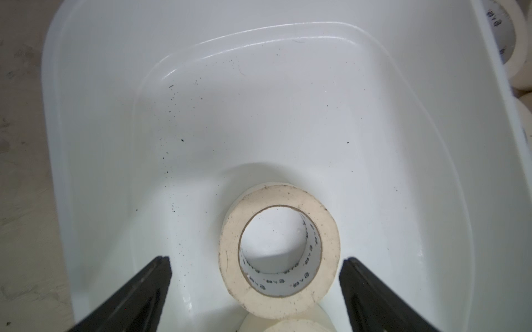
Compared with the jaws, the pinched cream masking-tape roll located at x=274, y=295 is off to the right.
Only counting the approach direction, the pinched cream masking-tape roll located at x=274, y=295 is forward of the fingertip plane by four centimetres.
